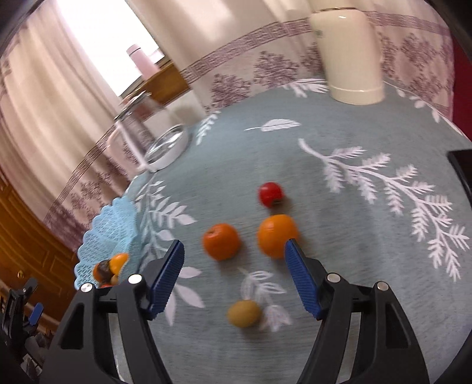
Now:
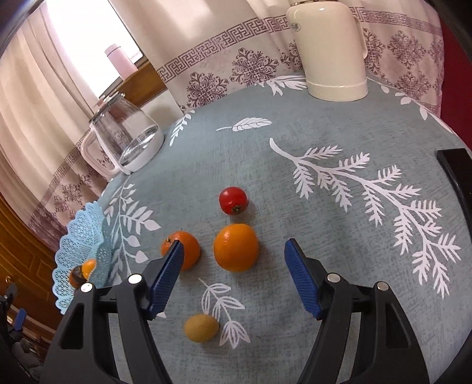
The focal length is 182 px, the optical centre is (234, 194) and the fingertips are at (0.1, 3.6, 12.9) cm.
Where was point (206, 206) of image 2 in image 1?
[242, 200]
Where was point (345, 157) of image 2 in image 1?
[368, 157]
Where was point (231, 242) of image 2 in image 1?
[274, 232]
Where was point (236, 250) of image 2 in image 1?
[278, 239]
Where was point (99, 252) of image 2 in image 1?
[131, 246]
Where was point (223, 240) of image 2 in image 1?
[268, 230]
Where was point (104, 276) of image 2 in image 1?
[135, 269]
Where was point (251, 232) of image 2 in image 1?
[290, 222]
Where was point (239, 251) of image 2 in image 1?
[281, 240]
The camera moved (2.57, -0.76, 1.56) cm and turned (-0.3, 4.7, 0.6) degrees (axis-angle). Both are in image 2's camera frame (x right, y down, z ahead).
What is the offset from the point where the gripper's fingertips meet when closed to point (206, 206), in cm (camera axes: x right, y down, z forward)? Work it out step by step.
Same point in image 1: (242, 200)
Lens distortion: small
With the camera's turn undone = (242, 200) rotated by (0.3, -4.7, -0.6) degrees = (227, 199)
Parallax in x = 227 - 206 = 21 px
Pixels from centre = 227 - 234 = -7 px
Depth = (focal length · move right - pixels from centre · move ahead) / parallax = (182 · 2.57 - (-7) · 1.56) / 21 = (467.74 - (-10.92)) / 21 = 478.66 / 21 = 22.8 cm
Right of the camera = (x - centre x) · depth / focal length = (206 - 234) · 22.8 / 182 = -3.5 cm
Down from the camera = (y - centre y) · depth / focal length = (206 - 194) · 22.8 / 182 = 1.5 cm
From the fingertips = (right, down, depth) - fingertips = (-3.5, 1.5, 22.8) - (0.1, 3.6, 12.9) = (-3.6, -2.1, 9.9) cm
Between the fingers? no
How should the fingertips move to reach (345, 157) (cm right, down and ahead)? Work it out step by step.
Same point in image 1: (368, 157)
Lens distortion: too large to triangulate
Depth by eye ≈ 17.1 cm
Right of the camera ≈ 12.3 cm
Down from the camera ≈ -4.1 cm
From the fingertips = (right, down, depth) - fingertips = (12.3, -4.1, 17.1) - (0.1, 3.6, 12.9) = (12.2, -7.7, 4.2) cm
Between the fingers? no
